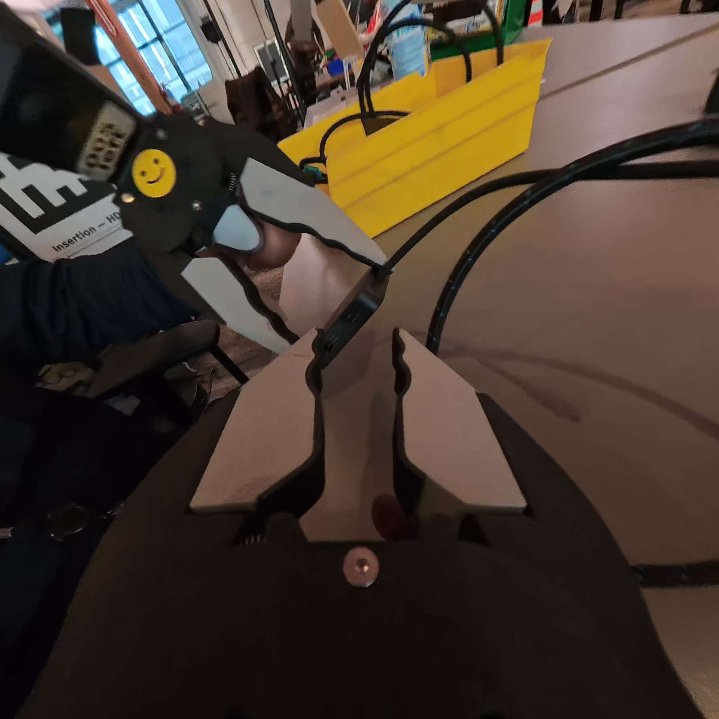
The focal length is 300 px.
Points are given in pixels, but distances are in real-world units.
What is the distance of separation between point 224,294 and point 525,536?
0.606 ft

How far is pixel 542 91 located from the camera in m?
0.52

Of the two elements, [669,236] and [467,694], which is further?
[669,236]

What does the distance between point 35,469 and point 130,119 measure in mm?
305

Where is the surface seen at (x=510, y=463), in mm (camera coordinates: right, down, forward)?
(36, 25, 72)

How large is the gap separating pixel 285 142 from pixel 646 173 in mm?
459

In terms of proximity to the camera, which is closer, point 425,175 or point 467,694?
point 467,694

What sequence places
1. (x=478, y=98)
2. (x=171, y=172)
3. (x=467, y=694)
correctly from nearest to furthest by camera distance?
1. (x=467, y=694)
2. (x=171, y=172)
3. (x=478, y=98)

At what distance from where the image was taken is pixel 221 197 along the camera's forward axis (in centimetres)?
17.8

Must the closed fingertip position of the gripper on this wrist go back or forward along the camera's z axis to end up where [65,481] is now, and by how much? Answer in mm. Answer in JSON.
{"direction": "forward", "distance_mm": 129}

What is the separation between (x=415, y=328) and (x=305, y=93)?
4465 millimetres

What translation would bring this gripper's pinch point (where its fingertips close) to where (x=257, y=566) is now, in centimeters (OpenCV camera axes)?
(-1.6, 4.8, -10.3)

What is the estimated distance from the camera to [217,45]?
183.14 inches

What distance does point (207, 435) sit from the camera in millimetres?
78

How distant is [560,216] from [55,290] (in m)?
0.54

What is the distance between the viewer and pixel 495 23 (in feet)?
1.14

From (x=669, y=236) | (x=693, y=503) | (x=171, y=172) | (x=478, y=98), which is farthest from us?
(x=478, y=98)

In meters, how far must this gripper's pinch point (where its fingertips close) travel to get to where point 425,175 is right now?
0.29

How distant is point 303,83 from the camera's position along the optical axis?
3553mm

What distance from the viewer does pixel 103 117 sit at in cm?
14.1

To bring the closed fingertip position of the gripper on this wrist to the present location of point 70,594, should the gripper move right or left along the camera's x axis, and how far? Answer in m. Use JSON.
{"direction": "left", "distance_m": 0.235}

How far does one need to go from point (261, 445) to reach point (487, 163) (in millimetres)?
448

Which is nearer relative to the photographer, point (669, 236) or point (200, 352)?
point (669, 236)

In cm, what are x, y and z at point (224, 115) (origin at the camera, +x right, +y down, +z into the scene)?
(-222.2, -401.6, 496.5)

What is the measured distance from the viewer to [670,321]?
0.613ft

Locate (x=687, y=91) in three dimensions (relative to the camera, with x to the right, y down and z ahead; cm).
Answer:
(39.5, -32.2, 36.3)

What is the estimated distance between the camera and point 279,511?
6.6 cm
